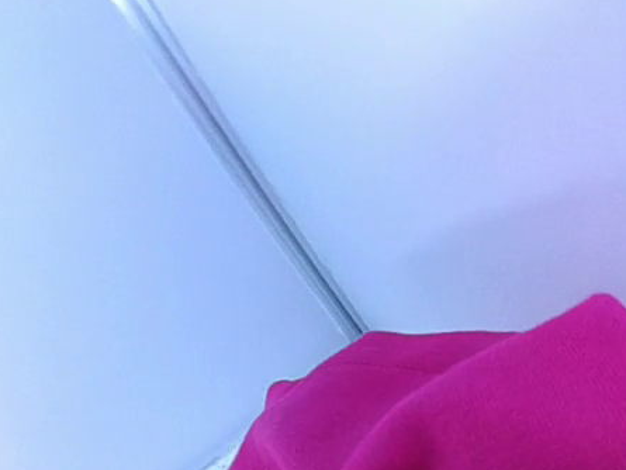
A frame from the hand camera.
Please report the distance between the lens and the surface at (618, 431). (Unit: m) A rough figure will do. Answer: About 0.06m.
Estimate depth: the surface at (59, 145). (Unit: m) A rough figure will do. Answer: About 0.48m.
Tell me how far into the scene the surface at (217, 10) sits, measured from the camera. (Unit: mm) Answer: About 367mm.
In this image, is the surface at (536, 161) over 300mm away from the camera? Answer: No.
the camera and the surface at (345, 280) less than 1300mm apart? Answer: Yes.
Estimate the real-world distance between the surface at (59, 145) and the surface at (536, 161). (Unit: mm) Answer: About 474mm.
